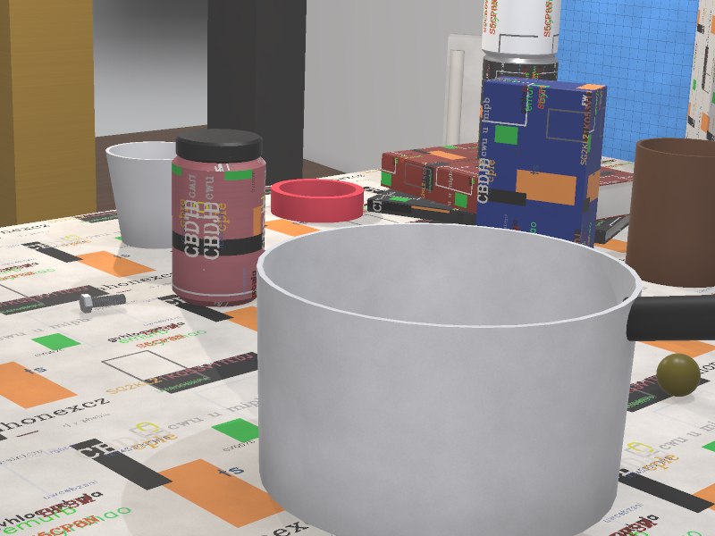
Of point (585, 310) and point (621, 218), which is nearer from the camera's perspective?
point (585, 310)

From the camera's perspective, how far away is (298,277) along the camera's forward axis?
751mm

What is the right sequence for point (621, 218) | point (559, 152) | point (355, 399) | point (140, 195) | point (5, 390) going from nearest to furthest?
point (355, 399)
point (5, 390)
point (559, 152)
point (140, 195)
point (621, 218)

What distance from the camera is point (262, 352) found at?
67.7 cm

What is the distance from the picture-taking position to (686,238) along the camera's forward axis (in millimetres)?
1084

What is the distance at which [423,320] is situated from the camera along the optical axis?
802 mm

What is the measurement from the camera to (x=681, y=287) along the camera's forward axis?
1095mm

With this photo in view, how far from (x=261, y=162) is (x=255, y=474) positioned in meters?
0.339

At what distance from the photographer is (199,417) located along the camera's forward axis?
0.787 meters

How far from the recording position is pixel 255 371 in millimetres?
867

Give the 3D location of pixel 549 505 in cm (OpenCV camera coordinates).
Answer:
(9.2, 11.4, 63.9)

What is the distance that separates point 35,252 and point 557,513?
2.060 feet

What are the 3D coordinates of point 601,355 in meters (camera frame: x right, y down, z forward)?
(0.116, 0.042, 0.632)

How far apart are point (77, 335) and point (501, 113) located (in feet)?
1.222

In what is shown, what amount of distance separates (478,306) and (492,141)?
28.8cm

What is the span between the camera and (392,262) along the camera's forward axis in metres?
0.790

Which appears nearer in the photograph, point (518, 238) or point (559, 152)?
point (518, 238)
